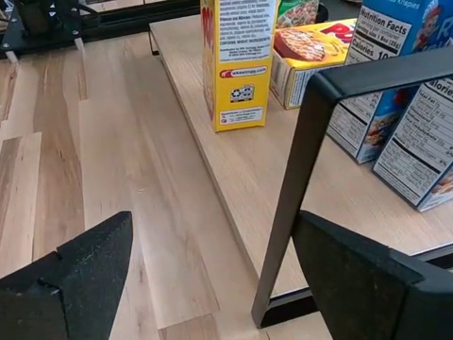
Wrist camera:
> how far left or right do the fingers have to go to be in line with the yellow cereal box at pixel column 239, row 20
That's 2.4 centimetres to the right.
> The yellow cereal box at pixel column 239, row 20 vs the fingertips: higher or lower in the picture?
In the picture, the yellow cereal box at pixel column 239, row 20 appears higher than the fingertips.
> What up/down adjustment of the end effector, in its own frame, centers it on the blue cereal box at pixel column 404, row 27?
The up/down move of the end effector in its own frame that lines it up with the blue cereal box at pixel column 404, row 27 is 7.0 centimetres up.
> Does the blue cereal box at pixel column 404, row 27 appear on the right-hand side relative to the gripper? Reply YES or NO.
YES
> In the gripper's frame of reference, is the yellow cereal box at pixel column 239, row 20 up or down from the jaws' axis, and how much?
For the arm to point straight at the yellow cereal box at pixel column 239, row 20, its up/down shift in the end effector's frame is 7.7 centimetres up.
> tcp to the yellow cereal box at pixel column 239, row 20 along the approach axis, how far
Estimated 13.3 centimetres.
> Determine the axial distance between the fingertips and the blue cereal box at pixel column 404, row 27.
The blue cereal box at pixel column 404, row 27 is 9.5 centimetres ahead.
